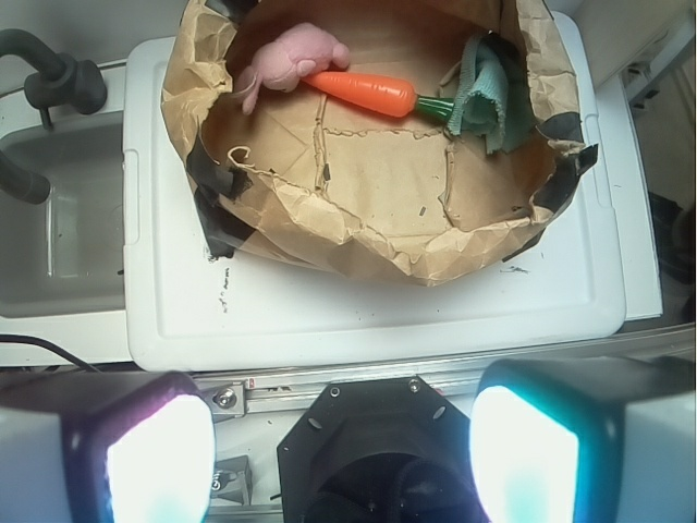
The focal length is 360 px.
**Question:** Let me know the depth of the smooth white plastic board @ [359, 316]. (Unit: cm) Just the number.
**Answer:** 28.5

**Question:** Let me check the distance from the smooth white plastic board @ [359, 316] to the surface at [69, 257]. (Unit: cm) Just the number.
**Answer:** 26.6

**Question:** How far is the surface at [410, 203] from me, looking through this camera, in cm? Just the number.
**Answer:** 29.4

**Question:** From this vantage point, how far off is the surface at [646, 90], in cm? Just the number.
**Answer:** 29.7

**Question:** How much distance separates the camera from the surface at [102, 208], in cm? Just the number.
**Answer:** 31.4

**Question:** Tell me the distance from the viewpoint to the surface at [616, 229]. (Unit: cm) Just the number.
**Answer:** 28.9

